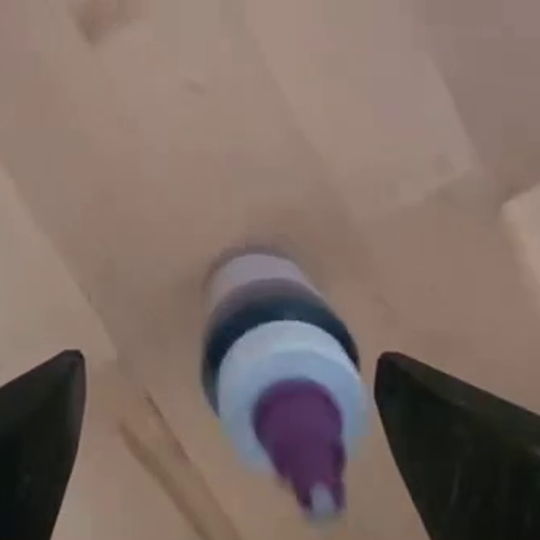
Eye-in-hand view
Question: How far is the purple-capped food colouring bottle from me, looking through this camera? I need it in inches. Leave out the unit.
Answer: 3.6

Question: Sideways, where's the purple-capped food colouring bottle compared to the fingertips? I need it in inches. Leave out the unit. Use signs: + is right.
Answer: 0.2

